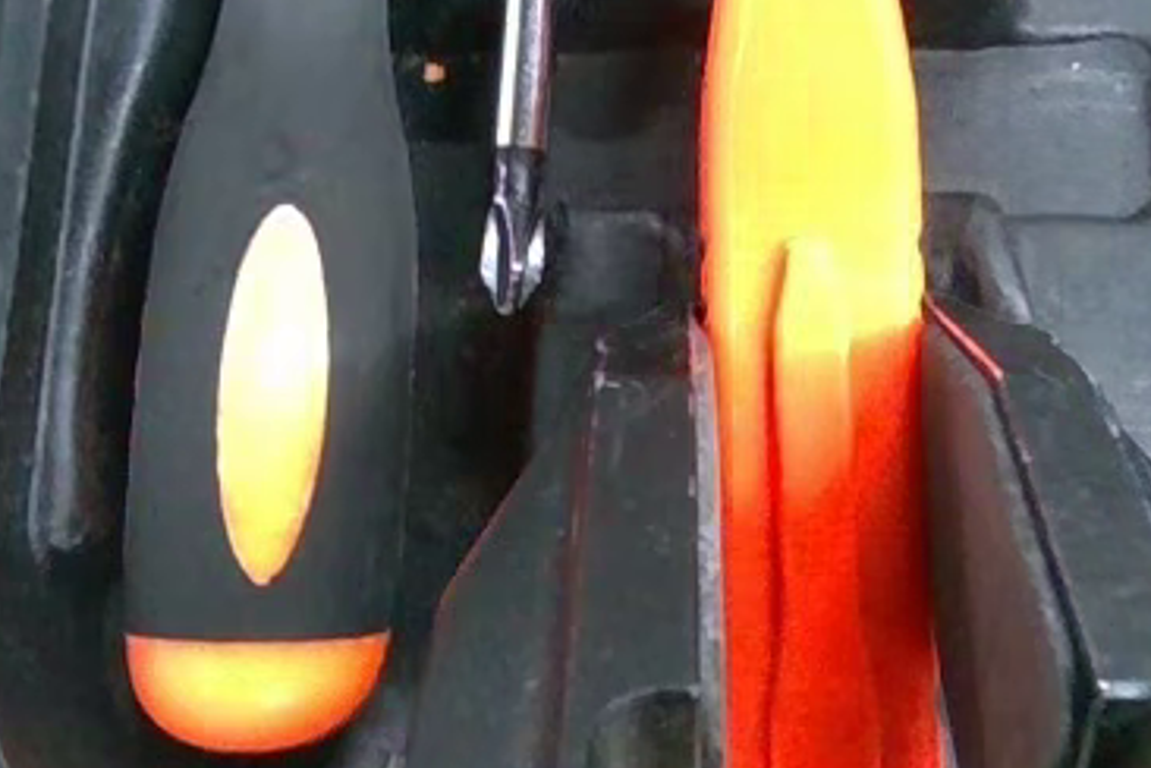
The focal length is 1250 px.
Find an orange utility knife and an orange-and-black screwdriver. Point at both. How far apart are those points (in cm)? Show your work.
Orange utility knife: at (809, 86), depth ~ 9.4 cm
Orange-and-black screwdriver: at (272, 372), depth ~ 10.0 cm
Difference in the image plane ~ 4.8 cm
Depth difference = 10.0 - 9.4 = 0.6 cm
Total distance = sqrt(difference in the image plane**2 + depth difference**2) = sqrt(4.8**2 + 0.6**2) = 4.8 cm
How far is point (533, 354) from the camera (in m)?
0.112
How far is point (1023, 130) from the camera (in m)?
0.120
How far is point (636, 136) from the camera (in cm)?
11.7
